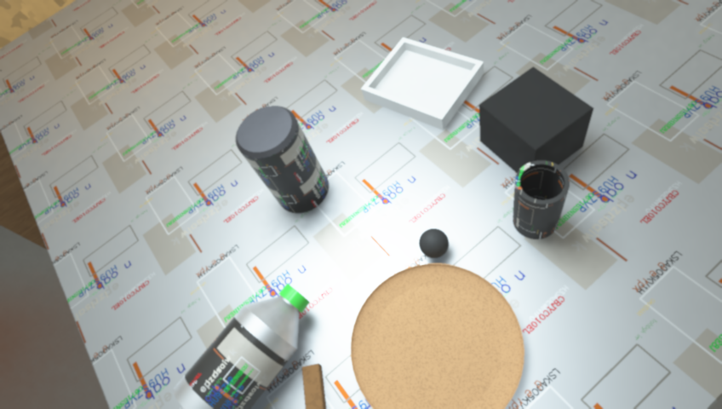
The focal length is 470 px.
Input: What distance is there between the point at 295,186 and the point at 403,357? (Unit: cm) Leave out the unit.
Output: 20.7
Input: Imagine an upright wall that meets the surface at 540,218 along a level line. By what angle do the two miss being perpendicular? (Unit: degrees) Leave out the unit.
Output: 89
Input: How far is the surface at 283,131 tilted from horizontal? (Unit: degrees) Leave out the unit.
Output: 1
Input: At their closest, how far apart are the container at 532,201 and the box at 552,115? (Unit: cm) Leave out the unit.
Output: 1.8
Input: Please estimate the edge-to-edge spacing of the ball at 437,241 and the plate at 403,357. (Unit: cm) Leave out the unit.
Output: 0.5
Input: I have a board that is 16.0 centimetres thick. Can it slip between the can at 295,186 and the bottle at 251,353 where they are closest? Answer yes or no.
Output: no
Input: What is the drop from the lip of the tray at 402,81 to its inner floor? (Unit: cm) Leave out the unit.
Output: 1.4
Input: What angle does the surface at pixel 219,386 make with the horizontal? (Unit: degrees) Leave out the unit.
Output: 25
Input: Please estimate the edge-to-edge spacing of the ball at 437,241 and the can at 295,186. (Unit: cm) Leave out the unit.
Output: 13.0
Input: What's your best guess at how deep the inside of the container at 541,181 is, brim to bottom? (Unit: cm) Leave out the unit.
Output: 7.2
